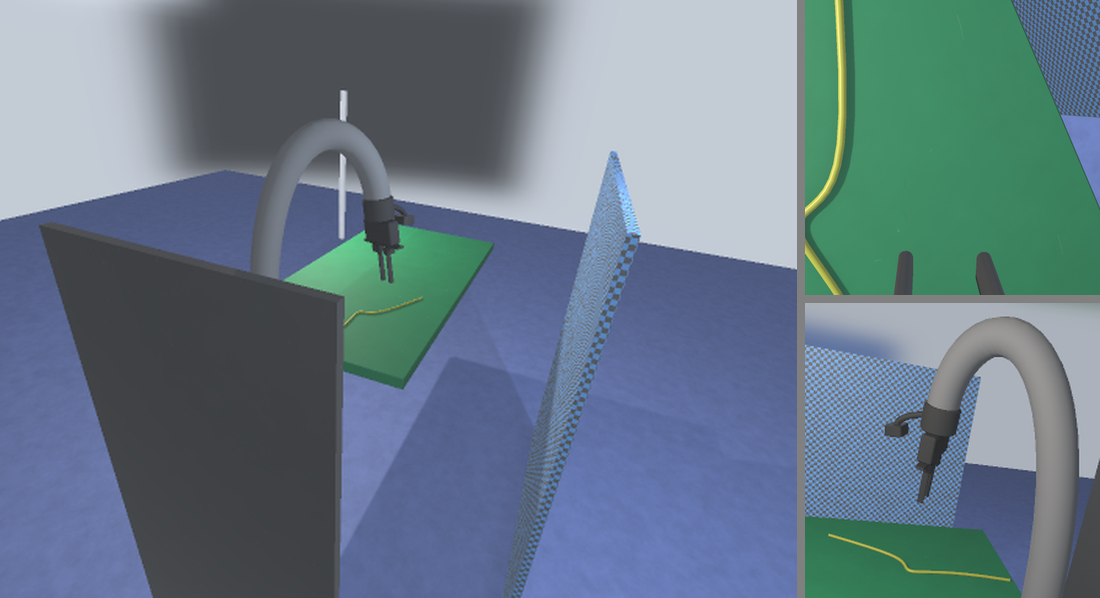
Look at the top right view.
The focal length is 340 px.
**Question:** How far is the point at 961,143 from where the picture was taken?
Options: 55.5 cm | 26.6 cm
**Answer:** 26.6 cm

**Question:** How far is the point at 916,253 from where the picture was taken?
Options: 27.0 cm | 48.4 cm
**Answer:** 27.0 cm

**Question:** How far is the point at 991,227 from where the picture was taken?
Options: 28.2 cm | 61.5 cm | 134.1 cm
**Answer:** 28.2 cm

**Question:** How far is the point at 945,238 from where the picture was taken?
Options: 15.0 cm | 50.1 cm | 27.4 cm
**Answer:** 27.4 cm

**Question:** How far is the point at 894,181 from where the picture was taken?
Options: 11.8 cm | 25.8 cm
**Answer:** 25.8 cm

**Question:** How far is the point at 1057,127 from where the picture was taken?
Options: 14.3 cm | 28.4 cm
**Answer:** 28.4 cm

